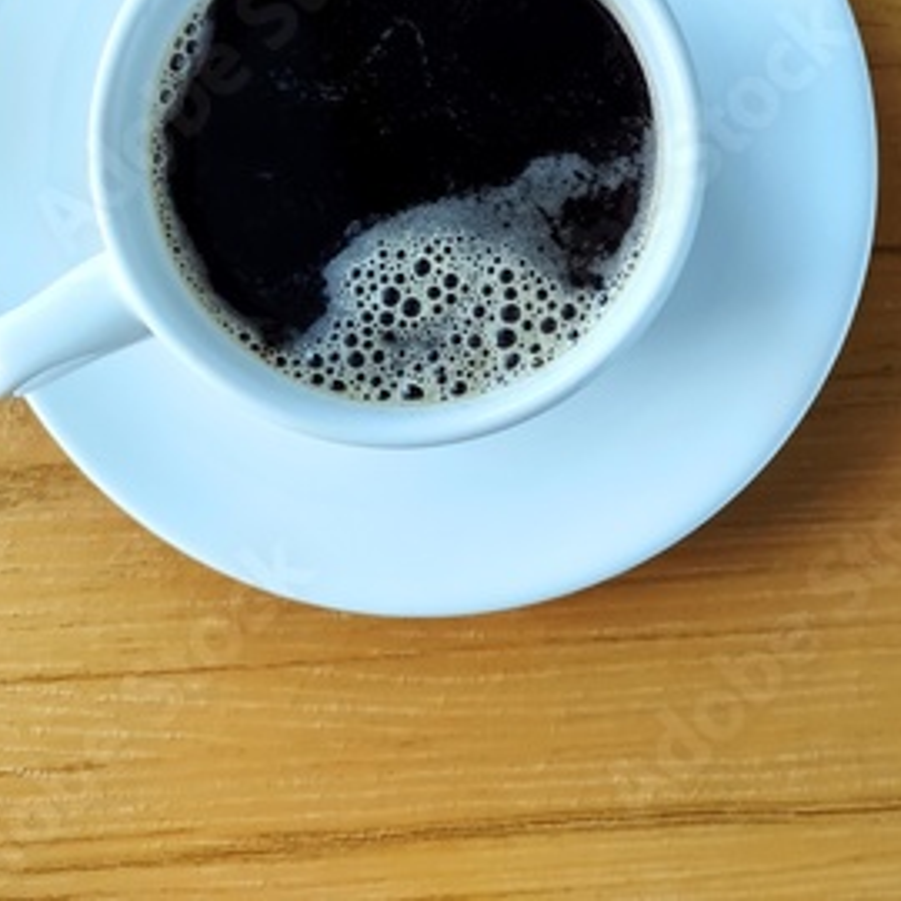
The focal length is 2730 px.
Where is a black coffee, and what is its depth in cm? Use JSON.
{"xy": [405, 155], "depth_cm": 42.3}
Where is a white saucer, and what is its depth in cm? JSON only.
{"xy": [672, 372], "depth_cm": 43.6}
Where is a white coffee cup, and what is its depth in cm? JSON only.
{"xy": [128, 161], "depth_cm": 40.2}
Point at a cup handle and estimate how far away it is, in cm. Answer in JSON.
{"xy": [55, 332], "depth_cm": 39.1}
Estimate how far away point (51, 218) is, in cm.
43.1
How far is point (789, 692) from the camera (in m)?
0.47
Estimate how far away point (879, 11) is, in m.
0.47
